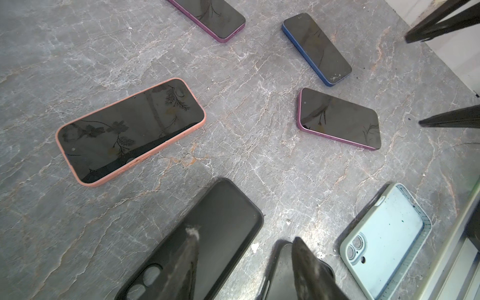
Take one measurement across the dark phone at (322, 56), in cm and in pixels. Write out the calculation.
True size ~ 14.6 cm
Endpoints: (291, 17), (341, 79)
Size in the image = sqrt((341 - 291)**2 + (79 - 17)**2) = 80 px
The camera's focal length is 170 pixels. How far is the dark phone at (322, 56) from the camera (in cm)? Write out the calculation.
Distance = focal length * true size / size in the image = 170 * 14.6 / 80 = 31.0 cm
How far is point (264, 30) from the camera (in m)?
0.308
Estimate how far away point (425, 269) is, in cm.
22.9
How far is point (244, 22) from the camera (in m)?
0.293
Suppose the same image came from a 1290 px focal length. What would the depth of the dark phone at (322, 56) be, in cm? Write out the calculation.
Distance = focal length * true size / size in the image = 1290 * 14.6 / 80 = 235.4 cm
